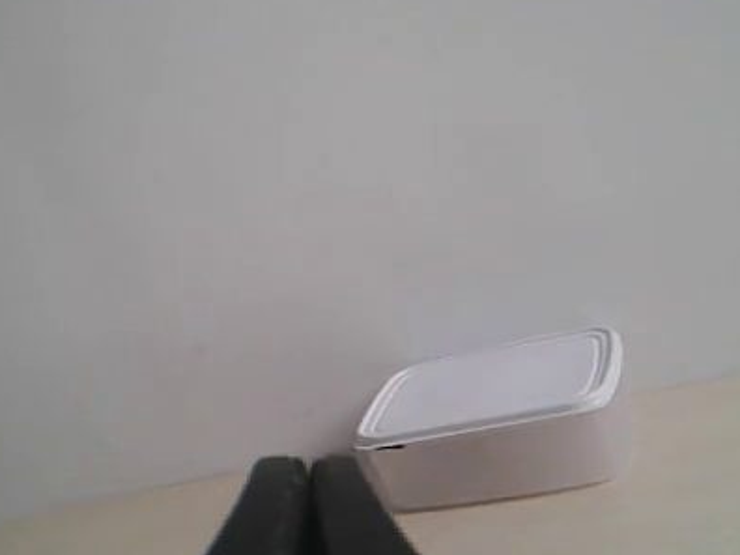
- Distance from camera: which is greater, pixel column 415, row 256 or pixel column 174, row 494?
(A) pixel column 415, row 256 (B) pixel column 174, row 494
- B
- If I drew a straight line from pixel column 174, row 494 to pixel column 142, row 533, how long would it be?
(A) 6.7 cm (B) 4.1 cm
- A
- i need the depth for the wall at column 264, row 135
(A) 75.7 cm (B) 290.3 cm (C) 118.4 cm (D) 185.4 cm
- A
- How far does the wall at column 264, row 135 sit from pixel column 471, row 363?
(A) 25.5 cm (B) 87.6 cm (C) 47.3 cm (D) 162.4 cm
- A
- At what distance from the camera does pixel column 350, row 28 appear?
(A) 141.2 cm (B) 70.6 cm (C) 282.5 cm
- B
